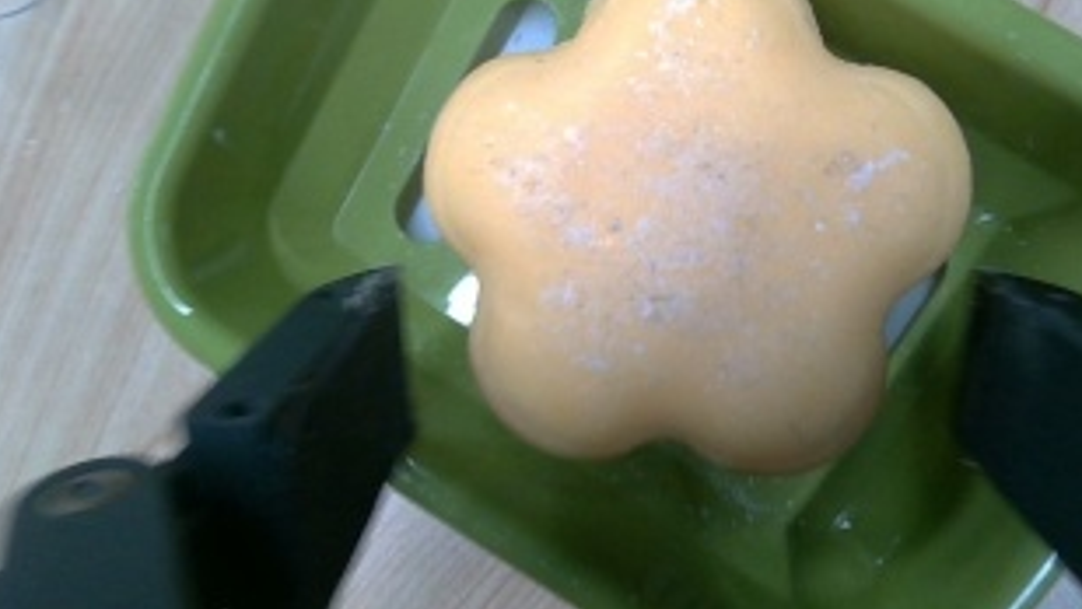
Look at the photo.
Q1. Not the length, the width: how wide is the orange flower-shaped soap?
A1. about 5.3 centimetres

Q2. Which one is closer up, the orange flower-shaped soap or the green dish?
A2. the orange flower-shaped soap

